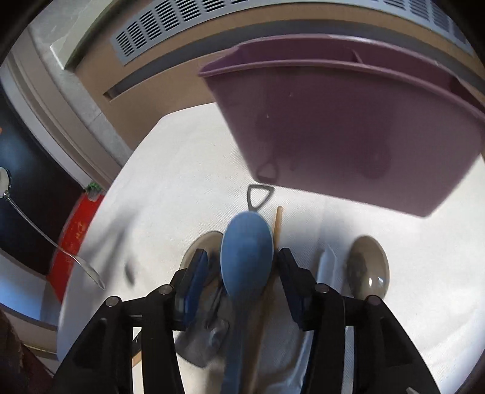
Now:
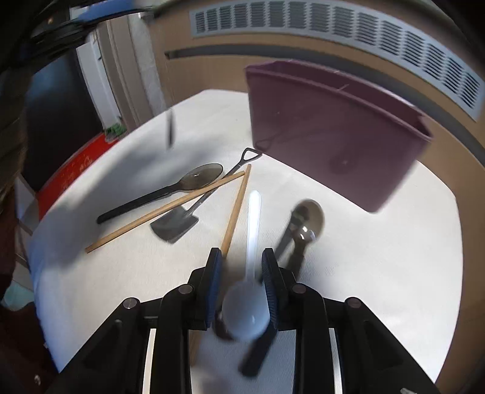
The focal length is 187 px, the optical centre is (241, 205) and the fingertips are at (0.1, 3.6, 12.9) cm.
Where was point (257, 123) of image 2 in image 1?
[247, 144]
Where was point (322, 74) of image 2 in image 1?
[315, 45]
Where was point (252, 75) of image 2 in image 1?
[213, 79]
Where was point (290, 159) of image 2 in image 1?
[310, 182]
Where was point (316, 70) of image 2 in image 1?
[305, 41]
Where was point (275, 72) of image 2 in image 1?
[244, 63]
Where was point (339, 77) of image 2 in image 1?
[342, 43]
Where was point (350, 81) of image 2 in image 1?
[359, 46]
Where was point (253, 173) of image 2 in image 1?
[284, 221]
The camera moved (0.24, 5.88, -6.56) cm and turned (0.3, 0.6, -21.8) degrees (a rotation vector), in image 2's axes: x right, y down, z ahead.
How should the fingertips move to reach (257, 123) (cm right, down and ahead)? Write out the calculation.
Same point in image 1: (247, 144)
Lens distortion: too large to triangulate
Estimated depth ≈ 20.0 cm
Right of the camera ≈ 1.8 cm
Down from the camera ≈ -9.4 cm
From the fingertips = (right, down, depth) − fingertips = (1.8, -9.4, 20.0) − (0.1, 3.6, 12.9) = (1.7, -13.0, 7.1) cm
Between the fingers? no
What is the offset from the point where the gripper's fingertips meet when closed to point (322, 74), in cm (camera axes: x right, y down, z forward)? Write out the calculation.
Same point in image 1: (315, 45)
Lens distortion: too large to triangulate
Estimated depth ≈ 16.2 cm
Right of the camera ≈ 9.3 cm
Down from the camera ≈ -15.2 cm
From the fingertips = (right, down, depth) − fingertips = (9.3, -15.2, 16.2) − (0.1, 3.6, 12.9) = (9.2, -18.8, 3.3) cm
Between the fingers? no
